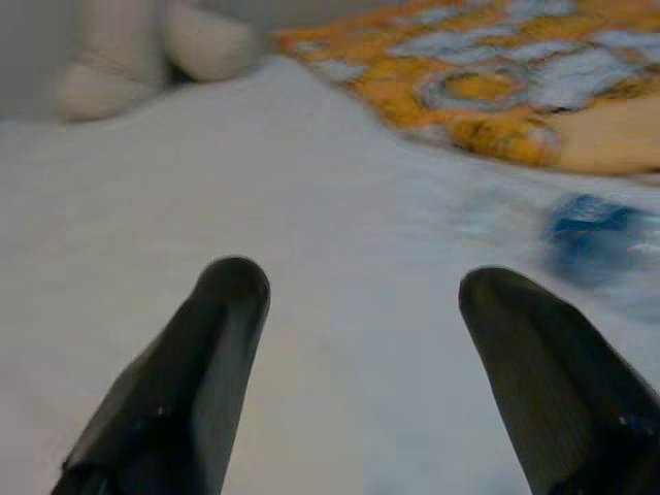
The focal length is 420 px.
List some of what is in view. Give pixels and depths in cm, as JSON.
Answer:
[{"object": "bottle", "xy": [593, 221], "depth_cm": 29.2}]

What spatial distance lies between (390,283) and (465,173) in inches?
7.38

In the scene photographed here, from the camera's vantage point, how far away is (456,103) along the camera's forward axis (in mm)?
582

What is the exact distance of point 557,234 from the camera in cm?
31.7

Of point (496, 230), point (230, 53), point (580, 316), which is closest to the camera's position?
point (580, 316)

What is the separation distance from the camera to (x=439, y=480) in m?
0.220

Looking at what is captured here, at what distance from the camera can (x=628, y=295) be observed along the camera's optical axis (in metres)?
0.288

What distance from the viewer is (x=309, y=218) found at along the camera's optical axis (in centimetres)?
43.7

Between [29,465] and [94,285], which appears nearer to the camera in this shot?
[29,465]

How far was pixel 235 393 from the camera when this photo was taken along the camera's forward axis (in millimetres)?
85

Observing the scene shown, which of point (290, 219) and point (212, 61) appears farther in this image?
point (212, 61)

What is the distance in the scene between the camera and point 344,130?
60.6 centimetres

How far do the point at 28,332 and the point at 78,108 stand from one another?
0.687 m

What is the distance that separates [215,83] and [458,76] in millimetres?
514

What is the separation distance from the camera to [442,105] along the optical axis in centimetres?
58.5

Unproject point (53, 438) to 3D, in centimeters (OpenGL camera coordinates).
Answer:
(-18.1, -12.2, -27.1)

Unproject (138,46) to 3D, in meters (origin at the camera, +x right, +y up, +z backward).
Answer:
(-0.404, 0.421, -0.869)

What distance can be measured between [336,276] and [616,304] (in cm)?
20.3
